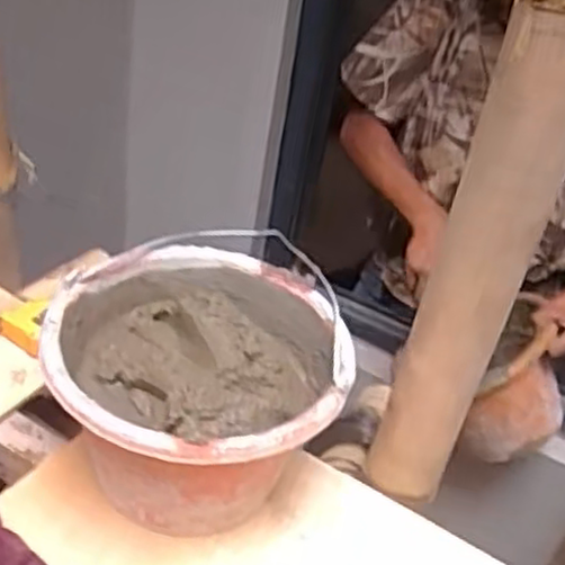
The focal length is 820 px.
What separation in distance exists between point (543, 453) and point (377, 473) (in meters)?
0.673

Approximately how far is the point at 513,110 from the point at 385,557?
36.6 centimetres

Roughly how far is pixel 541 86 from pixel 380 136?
80.2 cm

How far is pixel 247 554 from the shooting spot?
0.677 m

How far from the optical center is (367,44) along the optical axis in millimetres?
1335

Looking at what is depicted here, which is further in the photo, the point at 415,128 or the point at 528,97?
the point at 415,128

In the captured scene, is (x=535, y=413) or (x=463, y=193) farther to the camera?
(x=535, y=413)

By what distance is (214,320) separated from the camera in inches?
25.60

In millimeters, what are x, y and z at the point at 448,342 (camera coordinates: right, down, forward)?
(133, 51, 682)

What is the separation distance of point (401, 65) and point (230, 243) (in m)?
0.689

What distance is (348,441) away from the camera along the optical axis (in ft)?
2.891

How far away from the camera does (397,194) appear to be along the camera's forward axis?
128.2 centimetres

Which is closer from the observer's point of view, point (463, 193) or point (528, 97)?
point (528, 97)

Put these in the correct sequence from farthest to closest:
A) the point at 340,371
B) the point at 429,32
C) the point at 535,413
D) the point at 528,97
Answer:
1. the point at 429,32
2. the point at 535,413
3. the point at 340,371
4. the point at 528,97

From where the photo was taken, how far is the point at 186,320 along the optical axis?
665mm

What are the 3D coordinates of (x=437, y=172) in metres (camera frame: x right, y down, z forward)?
(0.237, -0.166, 1.340)

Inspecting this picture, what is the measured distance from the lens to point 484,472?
126.7cm

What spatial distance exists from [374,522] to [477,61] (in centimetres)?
80.9

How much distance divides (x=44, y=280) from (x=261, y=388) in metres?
0.499

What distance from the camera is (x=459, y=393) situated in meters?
0.703

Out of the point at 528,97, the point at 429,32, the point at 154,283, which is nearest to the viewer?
the point at 528,97

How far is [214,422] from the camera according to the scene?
1.959 ft

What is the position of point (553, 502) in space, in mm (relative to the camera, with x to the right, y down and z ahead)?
(445, 367, 1382)
